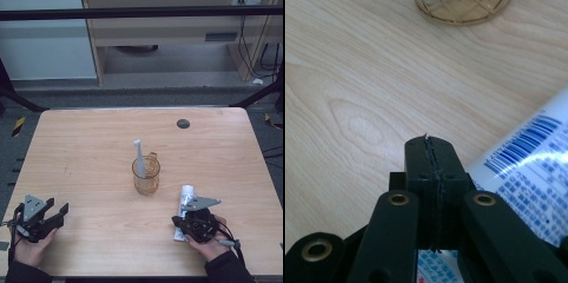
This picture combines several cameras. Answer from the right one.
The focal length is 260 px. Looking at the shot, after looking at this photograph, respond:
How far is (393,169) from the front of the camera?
0.131 meters

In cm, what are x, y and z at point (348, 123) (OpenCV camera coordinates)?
(-4.5, -1.1, 14.5)

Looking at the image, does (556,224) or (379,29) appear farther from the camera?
(379,29)

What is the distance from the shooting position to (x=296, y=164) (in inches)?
5.29

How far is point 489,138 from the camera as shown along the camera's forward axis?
0.448 ft

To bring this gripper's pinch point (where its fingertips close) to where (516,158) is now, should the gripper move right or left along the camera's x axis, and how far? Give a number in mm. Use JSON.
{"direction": "right", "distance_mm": 35}

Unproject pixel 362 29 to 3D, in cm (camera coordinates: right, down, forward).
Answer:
(-4.6, -8.1, 18.0)

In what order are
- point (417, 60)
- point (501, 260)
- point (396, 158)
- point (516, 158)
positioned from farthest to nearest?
point (417, 60)
point (396, 158)
point (516, 158)
point (501, 260)

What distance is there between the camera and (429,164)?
0.280 ft

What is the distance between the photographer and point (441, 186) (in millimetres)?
77

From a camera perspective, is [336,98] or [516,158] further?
[336,98]

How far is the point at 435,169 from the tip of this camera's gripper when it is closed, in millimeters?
31

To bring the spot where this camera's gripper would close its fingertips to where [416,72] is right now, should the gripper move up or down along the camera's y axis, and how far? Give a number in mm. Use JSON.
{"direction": "up", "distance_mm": 49}

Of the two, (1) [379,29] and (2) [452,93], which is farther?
(1) [379,29]

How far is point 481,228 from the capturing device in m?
0.060

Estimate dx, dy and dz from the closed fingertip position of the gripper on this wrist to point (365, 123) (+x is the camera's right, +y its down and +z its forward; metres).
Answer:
(-0.034, -0.017, 0.032)

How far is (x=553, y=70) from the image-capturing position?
0.154 m

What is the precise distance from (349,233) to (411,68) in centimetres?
10.2

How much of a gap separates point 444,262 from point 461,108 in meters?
0.086

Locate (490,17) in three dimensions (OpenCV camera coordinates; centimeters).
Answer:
(4.2, -8.3, 17.4)

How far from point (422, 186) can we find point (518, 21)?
0.147m

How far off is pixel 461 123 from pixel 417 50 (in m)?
0.061

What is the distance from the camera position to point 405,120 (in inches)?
5.65

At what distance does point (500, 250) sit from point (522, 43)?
147 mm

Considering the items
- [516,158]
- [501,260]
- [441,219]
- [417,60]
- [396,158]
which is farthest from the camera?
[417,60]

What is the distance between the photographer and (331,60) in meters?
0.167

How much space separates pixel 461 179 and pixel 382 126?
0.253 ft
